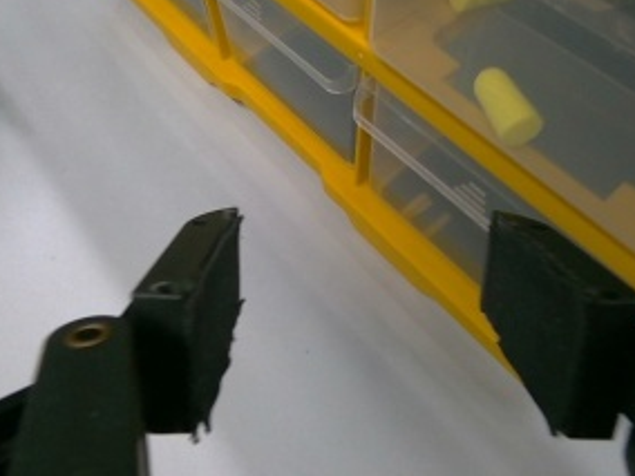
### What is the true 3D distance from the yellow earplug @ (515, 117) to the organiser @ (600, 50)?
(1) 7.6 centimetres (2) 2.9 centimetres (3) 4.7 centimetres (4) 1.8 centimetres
(2) 2.9 centimetres

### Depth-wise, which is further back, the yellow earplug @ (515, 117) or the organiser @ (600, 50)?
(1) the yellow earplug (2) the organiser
(1) the yellow earplug

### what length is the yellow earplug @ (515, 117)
2.3 centimetres

